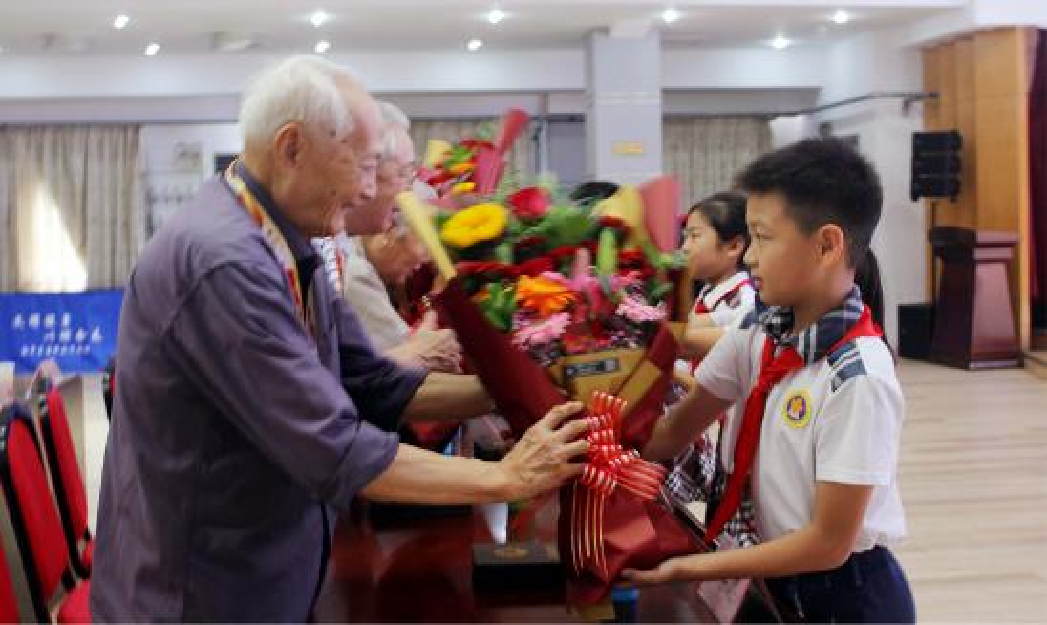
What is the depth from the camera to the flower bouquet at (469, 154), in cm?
200.4
